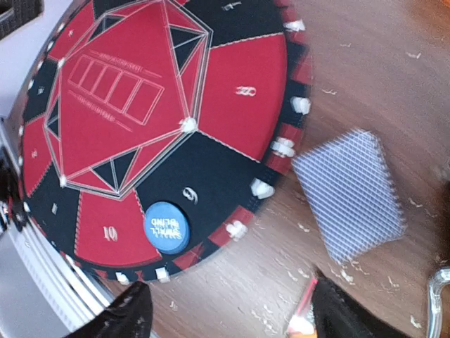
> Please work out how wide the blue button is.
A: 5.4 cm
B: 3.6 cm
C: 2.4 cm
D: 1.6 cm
A
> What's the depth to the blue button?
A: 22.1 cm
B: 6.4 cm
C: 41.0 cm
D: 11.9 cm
A
